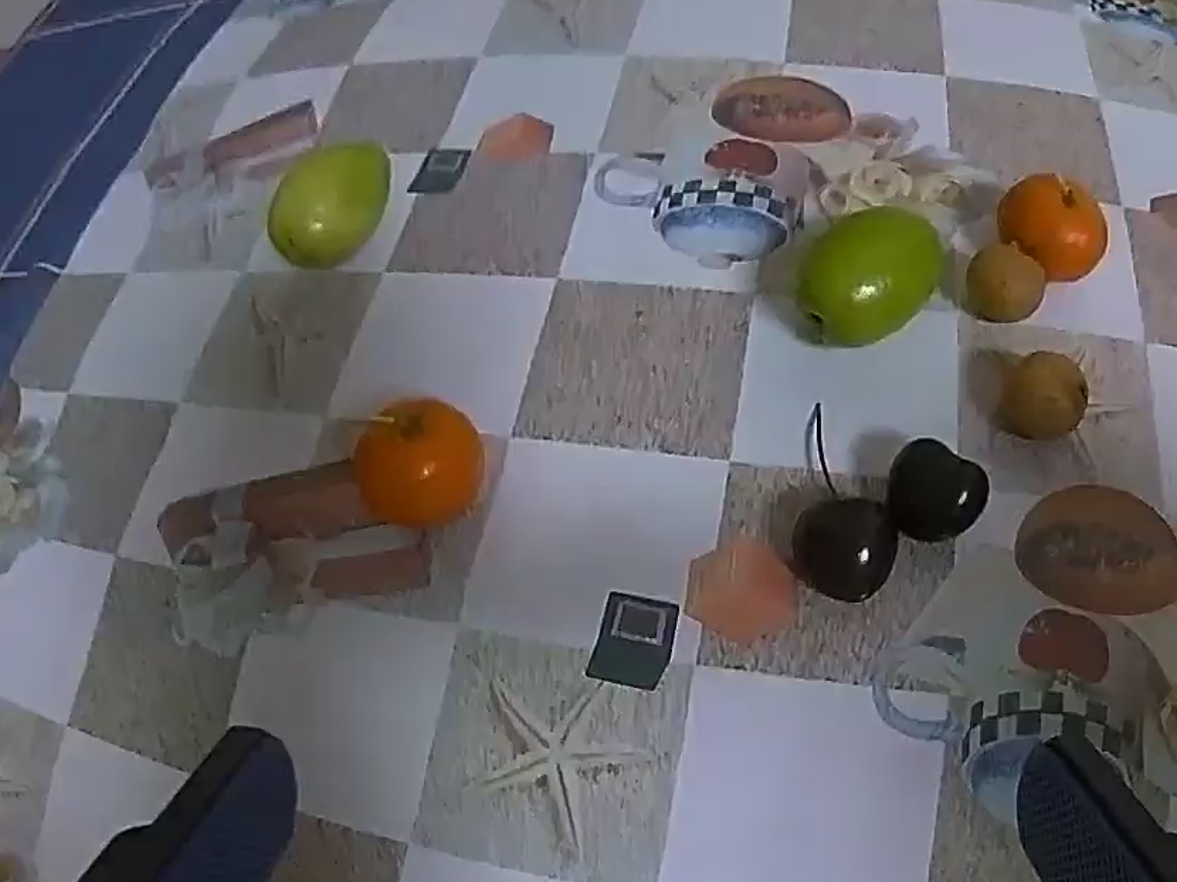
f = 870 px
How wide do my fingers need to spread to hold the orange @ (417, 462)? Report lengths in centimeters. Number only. 3.7
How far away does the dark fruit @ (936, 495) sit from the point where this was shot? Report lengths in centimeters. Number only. 21.8
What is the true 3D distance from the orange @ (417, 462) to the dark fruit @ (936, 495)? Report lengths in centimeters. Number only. 13.8
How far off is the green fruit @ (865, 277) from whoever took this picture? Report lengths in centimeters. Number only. 24.4
